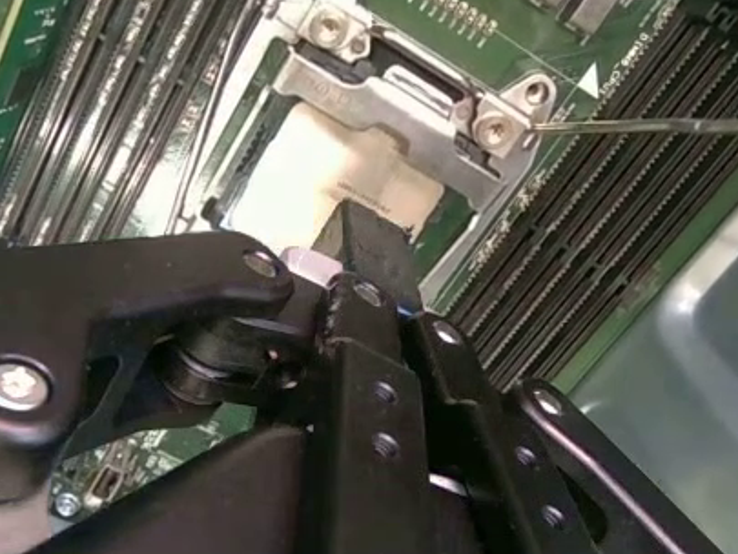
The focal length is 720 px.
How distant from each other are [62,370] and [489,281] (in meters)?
0.145

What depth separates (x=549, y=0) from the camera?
166 millimetres

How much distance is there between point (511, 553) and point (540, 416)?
0.040m

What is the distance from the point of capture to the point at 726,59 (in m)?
0.176

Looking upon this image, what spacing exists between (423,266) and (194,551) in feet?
0.458

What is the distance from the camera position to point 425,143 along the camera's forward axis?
17.7 centimetres

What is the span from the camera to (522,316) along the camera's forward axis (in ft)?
0.674

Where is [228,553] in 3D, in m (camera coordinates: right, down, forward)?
(-0.013, 0.026, 0.066)

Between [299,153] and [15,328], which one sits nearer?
[15,328]

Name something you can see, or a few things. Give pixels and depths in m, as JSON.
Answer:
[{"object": "cpu", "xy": [323, 179], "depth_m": 0.178}, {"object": "thin socket lever", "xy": [678, 126], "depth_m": 0.135}]

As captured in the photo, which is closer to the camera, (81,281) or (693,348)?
(81,281)

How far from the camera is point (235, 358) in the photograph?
109 millimetres

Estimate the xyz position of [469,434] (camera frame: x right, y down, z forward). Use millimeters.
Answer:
(13, 21, 99)

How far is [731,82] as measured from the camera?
0.179 metres

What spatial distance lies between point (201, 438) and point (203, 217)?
74 millimetres

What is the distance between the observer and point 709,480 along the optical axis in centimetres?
16.5

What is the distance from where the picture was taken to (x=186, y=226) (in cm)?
18.6
